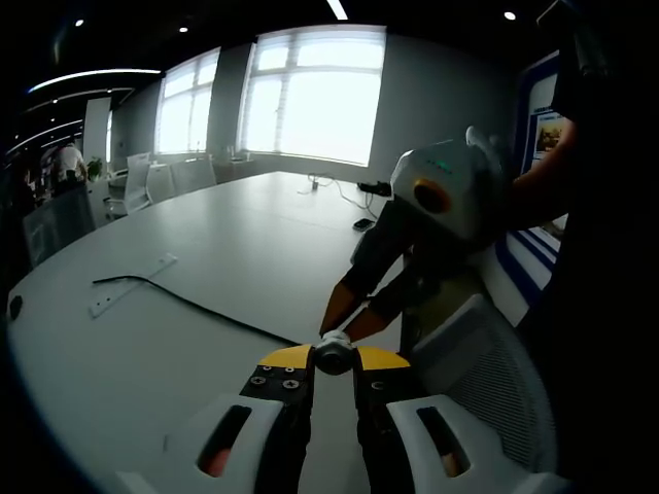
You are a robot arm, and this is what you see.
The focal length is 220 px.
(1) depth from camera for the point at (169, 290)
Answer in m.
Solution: ~0.373 m.
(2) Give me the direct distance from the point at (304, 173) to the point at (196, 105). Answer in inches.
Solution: ~99.0 in.
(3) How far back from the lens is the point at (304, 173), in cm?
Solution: ~250.4 cm.
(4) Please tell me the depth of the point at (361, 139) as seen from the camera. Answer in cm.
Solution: ~219.8 cm.
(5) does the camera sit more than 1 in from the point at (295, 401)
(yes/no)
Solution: Yes.
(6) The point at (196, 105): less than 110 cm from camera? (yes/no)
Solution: No.
